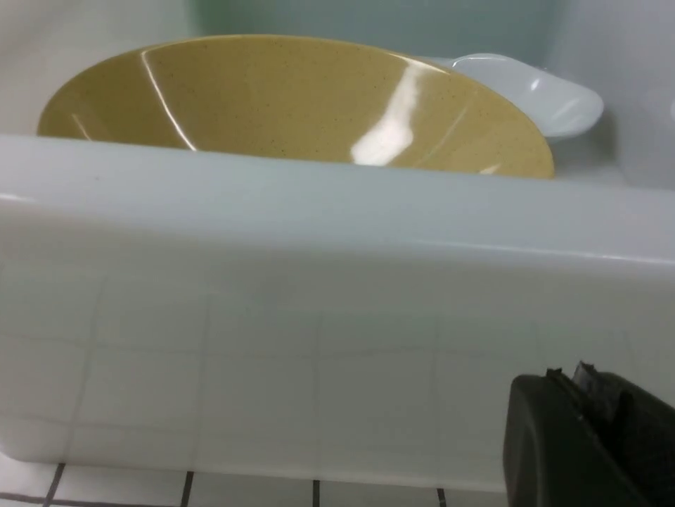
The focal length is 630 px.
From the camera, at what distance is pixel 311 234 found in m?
0.119

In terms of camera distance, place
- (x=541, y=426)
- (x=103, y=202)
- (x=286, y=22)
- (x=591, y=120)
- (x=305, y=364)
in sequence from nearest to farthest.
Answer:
(x=541, y=426) → (x=103, y=202) → (x=305, y=364) → (x=591, y=120) → (x=286, y=22)

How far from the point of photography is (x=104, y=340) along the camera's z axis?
17.3 centimetres

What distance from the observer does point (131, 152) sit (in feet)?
0.434

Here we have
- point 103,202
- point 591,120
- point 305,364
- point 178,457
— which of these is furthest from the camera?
point 591,120

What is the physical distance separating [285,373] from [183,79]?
219mm

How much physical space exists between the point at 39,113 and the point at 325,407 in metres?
0.190

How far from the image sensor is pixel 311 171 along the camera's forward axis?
0.133 meters

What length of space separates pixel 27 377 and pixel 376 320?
0.108 meters

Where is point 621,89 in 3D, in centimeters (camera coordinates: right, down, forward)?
(20.7, -12.0, 47.2)

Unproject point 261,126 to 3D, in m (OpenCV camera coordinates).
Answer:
(-0.044, -0.073, 0.363)

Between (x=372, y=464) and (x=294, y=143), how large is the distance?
0.204m

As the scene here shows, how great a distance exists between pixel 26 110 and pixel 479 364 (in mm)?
215

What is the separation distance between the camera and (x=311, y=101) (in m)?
0.370

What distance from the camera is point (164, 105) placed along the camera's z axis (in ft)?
1.098

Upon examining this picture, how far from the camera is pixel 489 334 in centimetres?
16.2

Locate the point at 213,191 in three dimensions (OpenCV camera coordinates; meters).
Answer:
(-0.025, -0.012, 0.125)

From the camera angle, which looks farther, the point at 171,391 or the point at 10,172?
the point at 171,391

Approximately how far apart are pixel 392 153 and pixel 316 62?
0.237 ft

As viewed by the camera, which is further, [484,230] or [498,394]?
[498,394]

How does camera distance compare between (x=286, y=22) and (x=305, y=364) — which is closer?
(x=305, y=364)

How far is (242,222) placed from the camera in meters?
0.120

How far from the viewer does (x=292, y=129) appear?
14.44 inches
